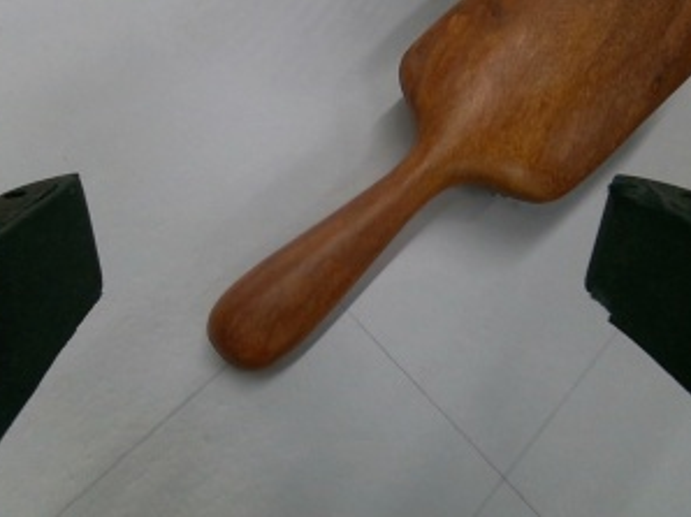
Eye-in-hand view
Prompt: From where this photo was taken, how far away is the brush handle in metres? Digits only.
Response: 0.165

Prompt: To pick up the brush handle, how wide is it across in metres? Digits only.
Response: 0.024

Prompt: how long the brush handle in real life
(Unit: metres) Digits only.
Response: 0.097

